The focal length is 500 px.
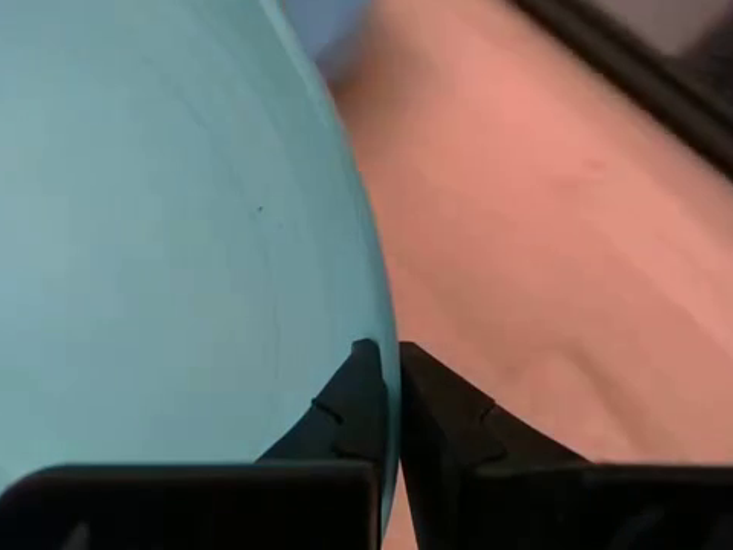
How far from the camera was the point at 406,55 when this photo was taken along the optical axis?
1.110 ft

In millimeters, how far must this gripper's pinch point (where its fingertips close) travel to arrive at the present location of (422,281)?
201

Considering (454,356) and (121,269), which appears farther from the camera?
(454,356)

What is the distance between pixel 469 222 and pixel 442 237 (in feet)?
0.061

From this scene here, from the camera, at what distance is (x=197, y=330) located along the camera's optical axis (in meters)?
0.133

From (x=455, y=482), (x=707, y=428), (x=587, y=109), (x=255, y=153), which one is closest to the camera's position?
(x=455, y=482)

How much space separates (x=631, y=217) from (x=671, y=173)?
32mm

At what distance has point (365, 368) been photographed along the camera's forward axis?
8.9cm

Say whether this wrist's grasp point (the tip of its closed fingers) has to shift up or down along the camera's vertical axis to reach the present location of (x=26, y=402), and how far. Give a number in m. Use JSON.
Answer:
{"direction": "down", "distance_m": 0.020}

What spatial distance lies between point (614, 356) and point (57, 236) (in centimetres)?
26.5

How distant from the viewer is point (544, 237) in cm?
29.4

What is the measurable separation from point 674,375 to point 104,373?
26.6 cm

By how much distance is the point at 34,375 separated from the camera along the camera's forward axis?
5.73 inches

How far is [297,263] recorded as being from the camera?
0.392 feet

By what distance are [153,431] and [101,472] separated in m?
0.118

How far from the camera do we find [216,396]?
134 mm

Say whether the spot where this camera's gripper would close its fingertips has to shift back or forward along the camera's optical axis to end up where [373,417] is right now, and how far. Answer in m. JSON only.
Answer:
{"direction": "back", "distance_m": 0.039}

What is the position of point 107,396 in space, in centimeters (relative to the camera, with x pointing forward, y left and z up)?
(14.2, 7.7, -3.6)

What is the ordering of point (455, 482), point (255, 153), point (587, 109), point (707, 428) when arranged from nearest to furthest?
point (455, 482) → point (255, 153) → point (707, 428) → point (587, 109)

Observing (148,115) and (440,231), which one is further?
(440,231)

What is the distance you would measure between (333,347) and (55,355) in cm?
8.9

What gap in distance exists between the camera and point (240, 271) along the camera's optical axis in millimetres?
126

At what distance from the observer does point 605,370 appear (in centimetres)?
27.3

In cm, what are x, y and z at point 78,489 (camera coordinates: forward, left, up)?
(3.4, 2.0, -1.5)

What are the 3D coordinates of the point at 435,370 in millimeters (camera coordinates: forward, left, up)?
(89, -12, -17)

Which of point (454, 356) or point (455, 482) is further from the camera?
point (454, 356)

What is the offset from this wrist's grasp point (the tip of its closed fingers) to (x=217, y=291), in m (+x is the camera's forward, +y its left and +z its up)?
(0.020, 0.043, 0.016)
